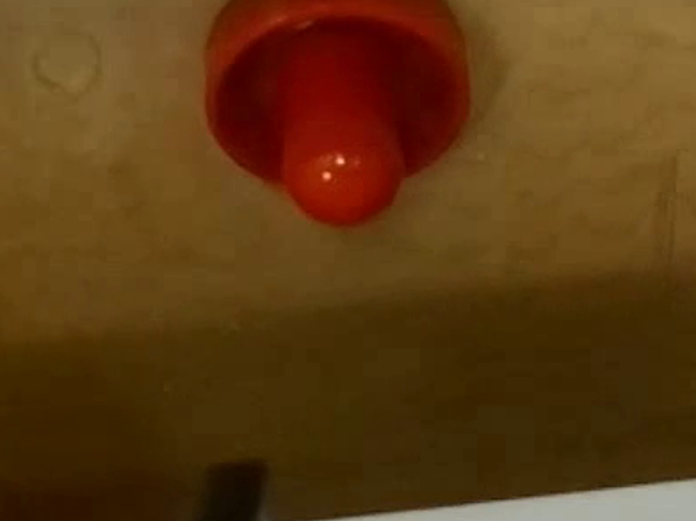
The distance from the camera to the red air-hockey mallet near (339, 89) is 354 mm.
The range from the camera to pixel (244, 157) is 385 mm.
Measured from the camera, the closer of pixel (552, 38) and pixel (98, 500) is pixel (552, 38).
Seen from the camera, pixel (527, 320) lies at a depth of 491 mm.
